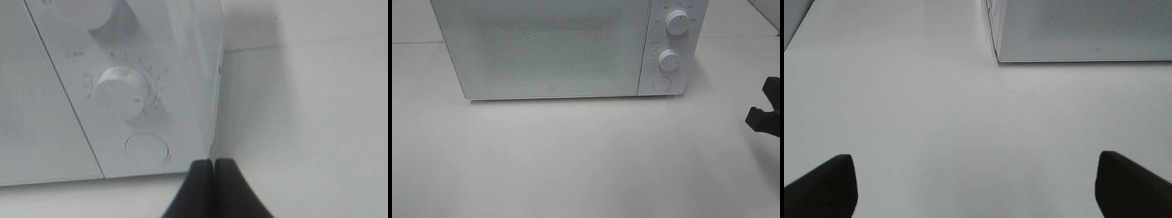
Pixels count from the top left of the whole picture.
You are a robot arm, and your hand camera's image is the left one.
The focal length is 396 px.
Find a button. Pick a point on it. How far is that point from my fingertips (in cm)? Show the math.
Where the fingertips would meet: pixel (206, 188), depth ≈ 12.0 cm
Button: pixel (147, 148), depth ≈ 32.4 cm
Forward = object depth - fingertip depth = 32.4 - 12.0 = 20.4 cm
Right of the fingertips ≈ -4.8 cm
Down from the fingertips ≈ 2.0 cm
Straight-line distance = √(forward² + right² + down²) = √(20.4² + (-4.8)² + 2.0²) = 21.1 cm
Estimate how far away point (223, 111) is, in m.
0.425
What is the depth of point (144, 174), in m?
0.340
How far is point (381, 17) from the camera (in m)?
0.553
